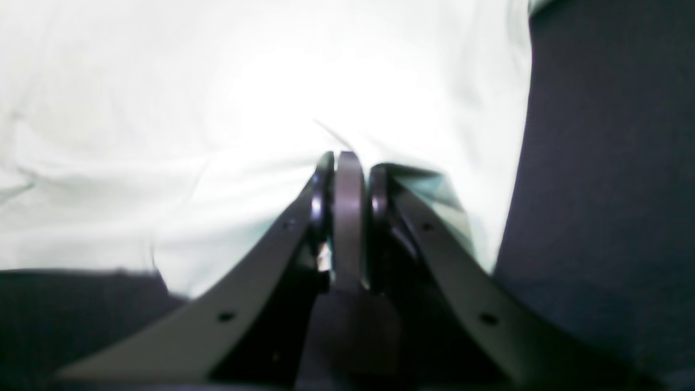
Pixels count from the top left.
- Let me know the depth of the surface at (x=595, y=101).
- Maybe 0.136 metres.
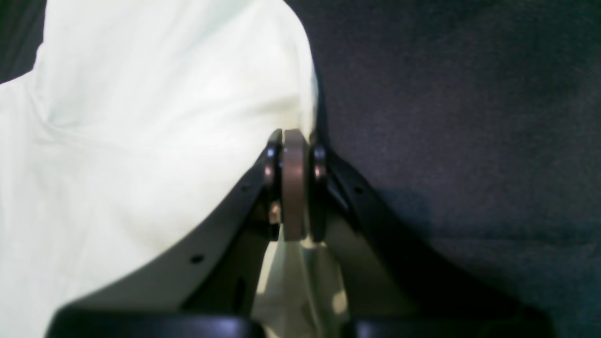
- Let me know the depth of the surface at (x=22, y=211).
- Maybe 0.175 metres.
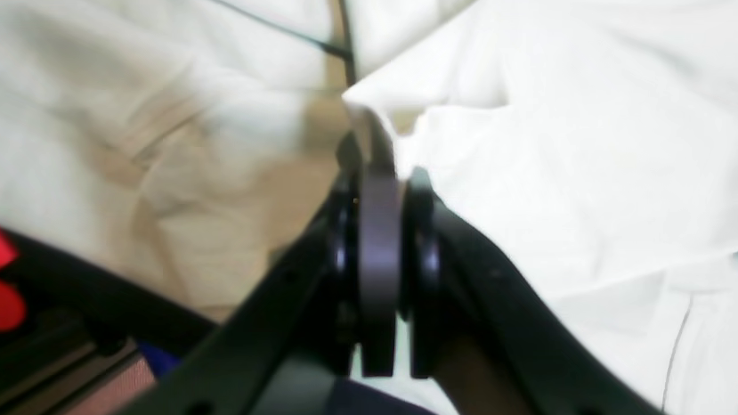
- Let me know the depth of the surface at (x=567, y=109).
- Maybe 0.160 metres.
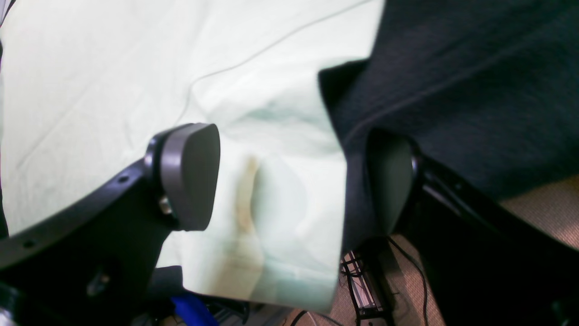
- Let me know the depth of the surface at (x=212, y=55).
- Maybe 0.166 metres.
